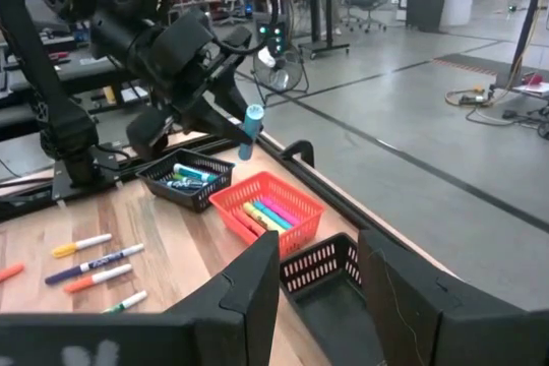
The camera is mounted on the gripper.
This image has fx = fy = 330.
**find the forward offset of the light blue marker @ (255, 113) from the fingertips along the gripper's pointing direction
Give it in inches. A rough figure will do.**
11 in

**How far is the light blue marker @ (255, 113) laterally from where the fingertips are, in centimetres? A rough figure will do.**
5 cm left

